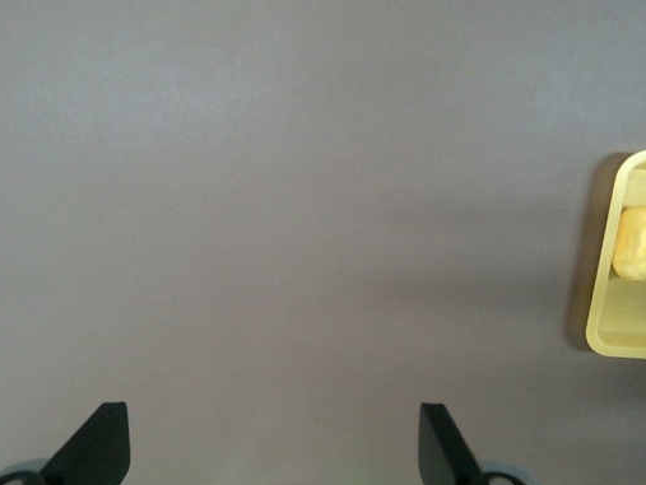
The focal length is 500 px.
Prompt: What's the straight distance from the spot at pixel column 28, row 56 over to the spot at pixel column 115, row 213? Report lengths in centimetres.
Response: 21.8 centimetres

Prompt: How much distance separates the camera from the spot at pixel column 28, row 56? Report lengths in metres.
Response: 0.601 metres

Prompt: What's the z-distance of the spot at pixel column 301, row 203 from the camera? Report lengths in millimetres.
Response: 633 millimetres

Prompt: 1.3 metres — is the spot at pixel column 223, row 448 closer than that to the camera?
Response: Yes

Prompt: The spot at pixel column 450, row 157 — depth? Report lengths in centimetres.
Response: 61.9 centimetres

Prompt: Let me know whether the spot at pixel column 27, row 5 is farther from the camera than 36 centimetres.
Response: Yes

